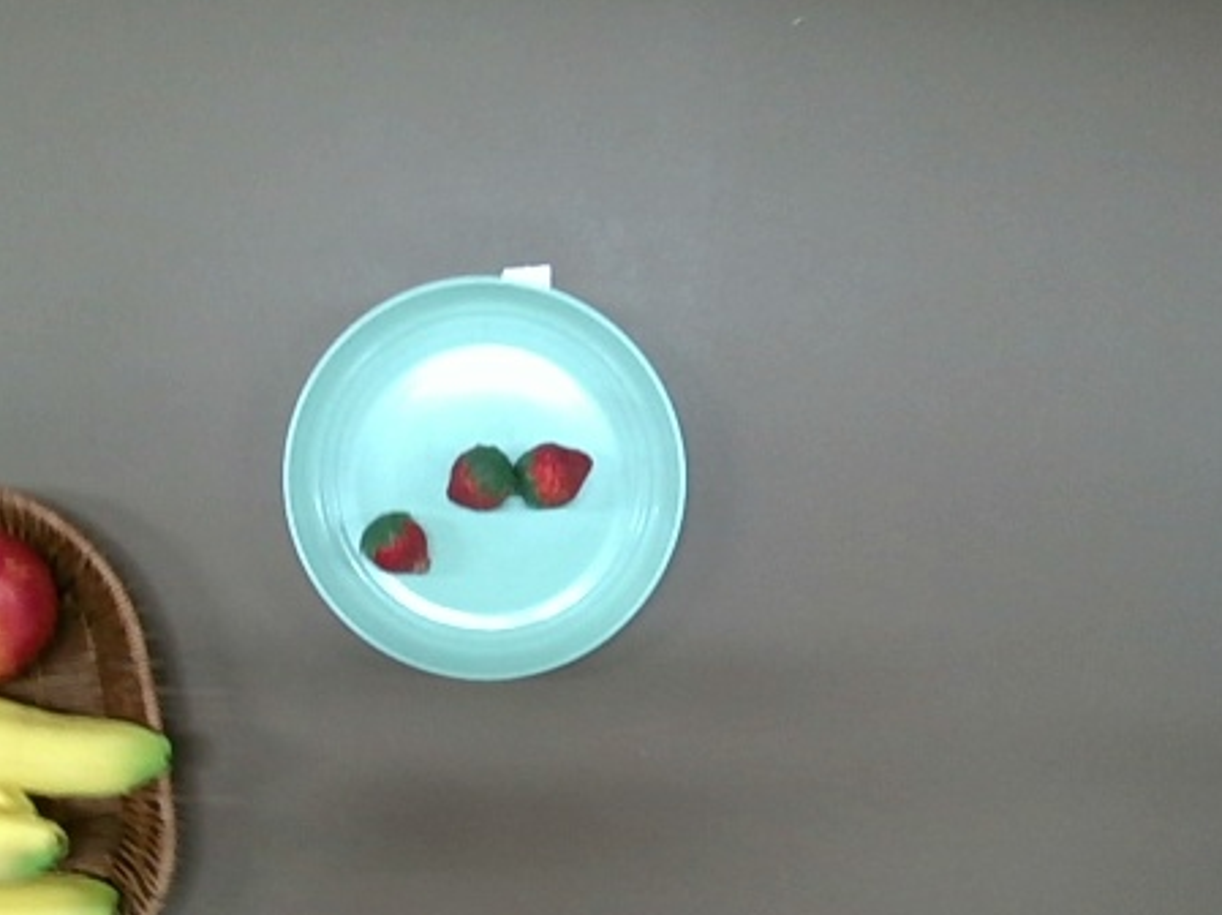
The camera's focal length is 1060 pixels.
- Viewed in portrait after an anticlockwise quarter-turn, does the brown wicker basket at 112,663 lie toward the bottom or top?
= bottom
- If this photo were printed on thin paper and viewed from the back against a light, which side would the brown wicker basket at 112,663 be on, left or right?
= right
